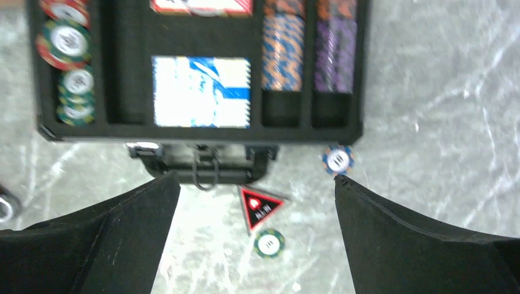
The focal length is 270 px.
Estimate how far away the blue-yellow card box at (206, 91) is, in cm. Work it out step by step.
Physical size ≈ 9.3 cm
Edges: (154, 91), (250, 92)
Apparent size = √((250 − 154)² + (92 − 91)²) = 96 px
Distance = focal length × physical size / apparent size = 270 × 9.3 / 96 = 26.2 cm
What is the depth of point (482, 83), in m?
0.33
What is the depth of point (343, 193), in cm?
13.0
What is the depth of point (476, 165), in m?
0.35
